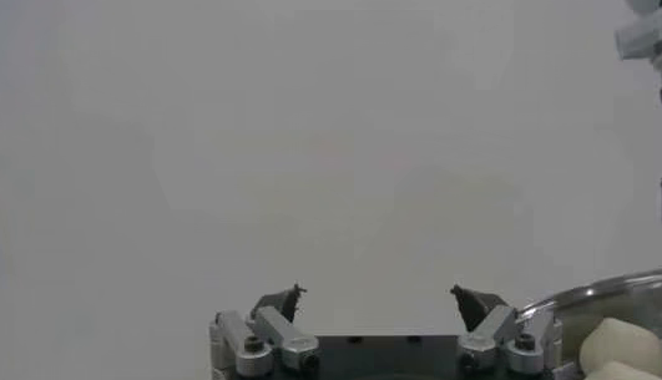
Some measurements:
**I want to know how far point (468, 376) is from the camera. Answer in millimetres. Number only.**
144

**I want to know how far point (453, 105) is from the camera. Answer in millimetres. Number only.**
610

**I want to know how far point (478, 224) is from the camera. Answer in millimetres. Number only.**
596

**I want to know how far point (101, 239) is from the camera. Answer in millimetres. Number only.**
617

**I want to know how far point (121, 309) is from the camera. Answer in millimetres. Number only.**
612

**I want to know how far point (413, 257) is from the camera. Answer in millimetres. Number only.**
599

